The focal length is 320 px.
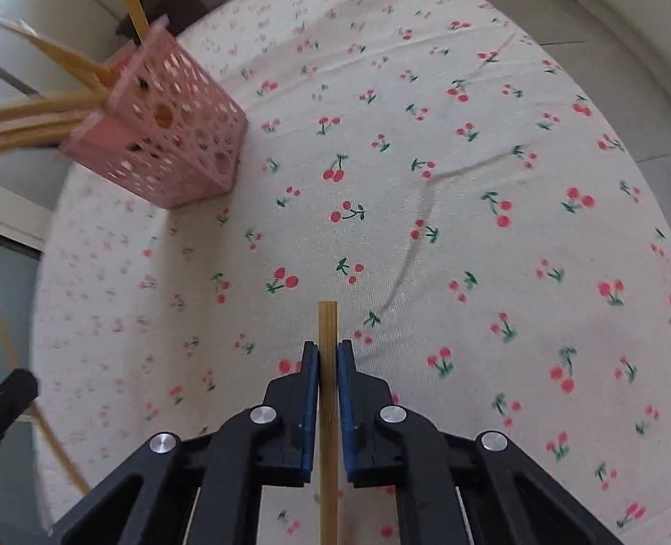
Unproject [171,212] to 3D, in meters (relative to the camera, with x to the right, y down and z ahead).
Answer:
(-0.122, -0.045, 0.215)

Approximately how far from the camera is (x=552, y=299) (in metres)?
0.11

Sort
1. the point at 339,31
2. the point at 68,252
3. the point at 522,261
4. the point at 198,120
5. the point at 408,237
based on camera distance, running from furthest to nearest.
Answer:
the point at 68,252 → the point at 339,31 → the point at 198,120 → the point at 408,237 → the point at 522,261

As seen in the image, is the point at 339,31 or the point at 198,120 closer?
the point at 198,120

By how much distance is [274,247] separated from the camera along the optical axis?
0.17m

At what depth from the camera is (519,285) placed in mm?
121

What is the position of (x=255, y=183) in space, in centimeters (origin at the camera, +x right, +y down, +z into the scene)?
(-4.9, -5.5, 18.9)

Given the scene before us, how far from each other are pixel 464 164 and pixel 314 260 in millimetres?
88

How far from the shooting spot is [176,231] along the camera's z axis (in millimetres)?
207

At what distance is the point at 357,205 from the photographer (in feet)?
0.52

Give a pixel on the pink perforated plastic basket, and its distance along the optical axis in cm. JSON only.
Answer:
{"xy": [165, 135], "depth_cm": 14.3}

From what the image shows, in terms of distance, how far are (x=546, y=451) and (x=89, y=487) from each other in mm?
352

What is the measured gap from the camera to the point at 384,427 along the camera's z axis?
69 mm

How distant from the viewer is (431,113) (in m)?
0.16

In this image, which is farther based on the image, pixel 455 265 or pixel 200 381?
pixel 200 381

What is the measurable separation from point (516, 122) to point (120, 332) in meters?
0.30

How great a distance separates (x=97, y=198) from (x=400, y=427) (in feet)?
1.21

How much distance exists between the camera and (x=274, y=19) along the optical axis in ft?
0.79

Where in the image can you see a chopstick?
[328,325]
